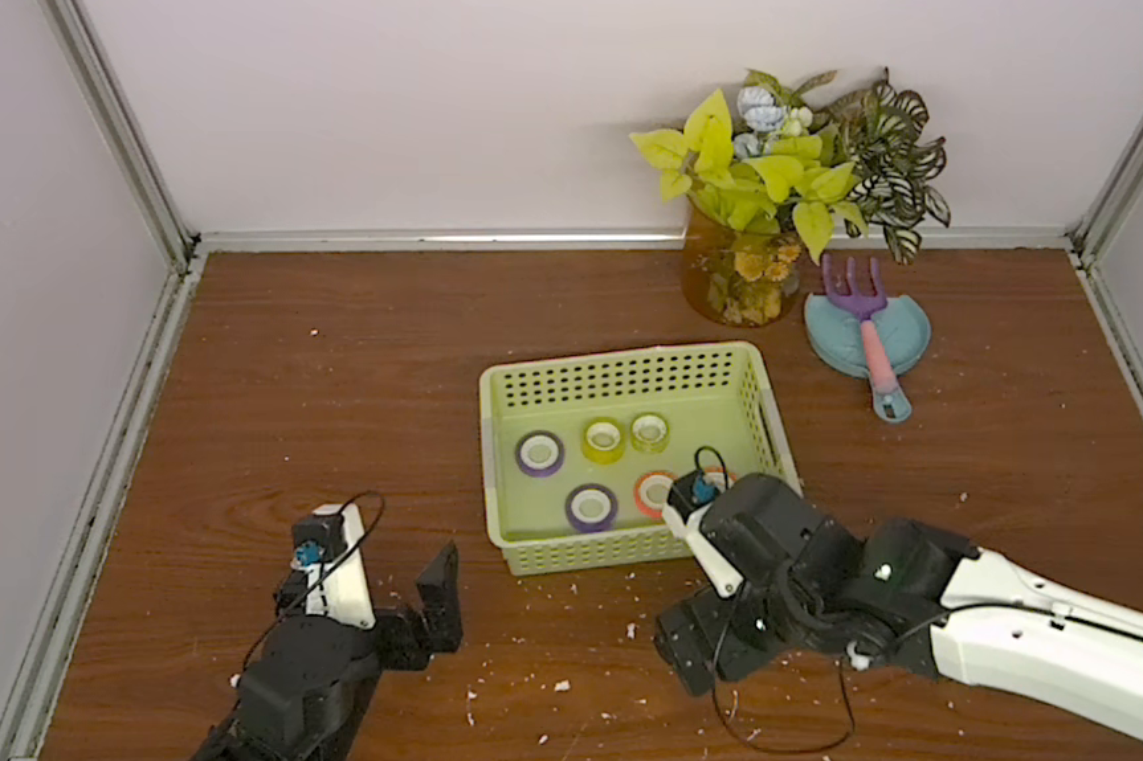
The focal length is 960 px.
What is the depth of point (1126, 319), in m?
1.208
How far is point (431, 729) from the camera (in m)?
0.859
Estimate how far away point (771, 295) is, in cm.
112.7
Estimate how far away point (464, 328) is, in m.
1.147
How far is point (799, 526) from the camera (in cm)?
61.1
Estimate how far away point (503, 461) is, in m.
1.022
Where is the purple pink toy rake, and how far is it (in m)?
(868, 299), 1.166 m
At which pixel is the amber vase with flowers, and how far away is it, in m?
(763, 174), 0.931 m
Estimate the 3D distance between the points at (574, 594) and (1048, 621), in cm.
50.5
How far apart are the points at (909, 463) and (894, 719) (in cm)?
27.1
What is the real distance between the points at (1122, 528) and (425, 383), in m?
0.754
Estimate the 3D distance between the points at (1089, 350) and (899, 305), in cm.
22.1
